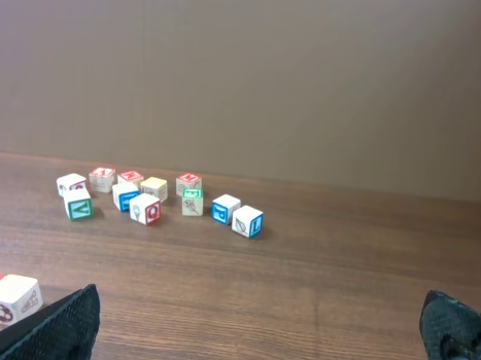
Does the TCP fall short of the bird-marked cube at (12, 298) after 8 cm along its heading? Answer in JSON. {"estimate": true}
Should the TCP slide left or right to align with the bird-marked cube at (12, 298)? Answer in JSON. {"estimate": "left"}
